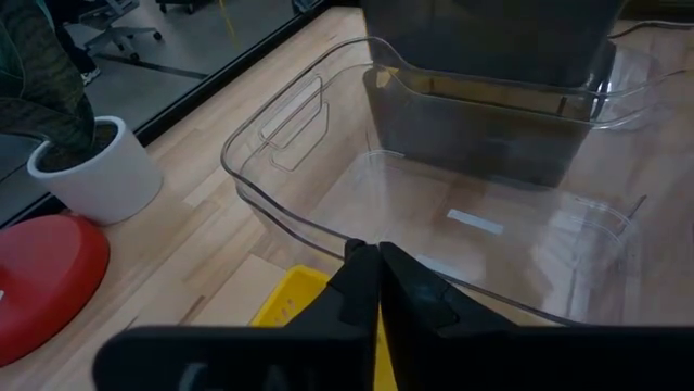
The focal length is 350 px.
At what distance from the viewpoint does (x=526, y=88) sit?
0.866 feet

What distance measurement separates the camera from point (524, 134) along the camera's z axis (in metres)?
0.291

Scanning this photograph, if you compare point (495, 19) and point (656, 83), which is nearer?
point (495, 19)

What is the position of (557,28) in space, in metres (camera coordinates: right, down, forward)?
(0.138, -0.113, 0.230)

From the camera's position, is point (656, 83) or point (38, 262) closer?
point (38, 262)

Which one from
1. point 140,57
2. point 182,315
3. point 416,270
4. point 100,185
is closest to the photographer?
point 416,270

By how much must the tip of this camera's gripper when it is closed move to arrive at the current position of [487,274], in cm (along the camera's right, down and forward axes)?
(9.8, 4.0, 16.5)

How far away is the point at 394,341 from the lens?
8.3 centimetres

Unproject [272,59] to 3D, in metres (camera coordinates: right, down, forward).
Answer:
(-0.128, -0.232, 0.580)

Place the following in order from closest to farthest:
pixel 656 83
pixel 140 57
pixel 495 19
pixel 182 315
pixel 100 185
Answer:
pixel 495 19
pixel 182 315
pixel 100 185
pixel 656 83
pixel 140 57

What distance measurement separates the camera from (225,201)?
36.7 cm

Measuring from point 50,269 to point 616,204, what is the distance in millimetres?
494

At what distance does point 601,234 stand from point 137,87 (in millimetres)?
2621

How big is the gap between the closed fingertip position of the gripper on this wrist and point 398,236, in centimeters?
20.2

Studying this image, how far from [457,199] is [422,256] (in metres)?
0.071

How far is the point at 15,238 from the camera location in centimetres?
33.1

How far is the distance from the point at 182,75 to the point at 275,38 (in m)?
1.972

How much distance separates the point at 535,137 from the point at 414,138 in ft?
0.348

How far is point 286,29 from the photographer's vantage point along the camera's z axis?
24.86 inches

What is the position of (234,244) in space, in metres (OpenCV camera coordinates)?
(-0.107, 0.042, 0.326)

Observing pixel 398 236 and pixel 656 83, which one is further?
pixel 656 83

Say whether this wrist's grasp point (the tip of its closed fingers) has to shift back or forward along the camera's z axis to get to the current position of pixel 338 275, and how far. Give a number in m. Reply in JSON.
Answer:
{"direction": "back", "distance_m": 0.030}

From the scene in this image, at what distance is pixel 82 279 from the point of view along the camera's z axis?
303mm

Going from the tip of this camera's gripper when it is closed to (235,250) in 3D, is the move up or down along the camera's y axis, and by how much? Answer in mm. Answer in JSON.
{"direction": "down", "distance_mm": 28}

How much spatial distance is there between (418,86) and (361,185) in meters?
0.109

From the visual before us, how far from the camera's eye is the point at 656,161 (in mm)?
326

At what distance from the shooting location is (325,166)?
1.244 ft
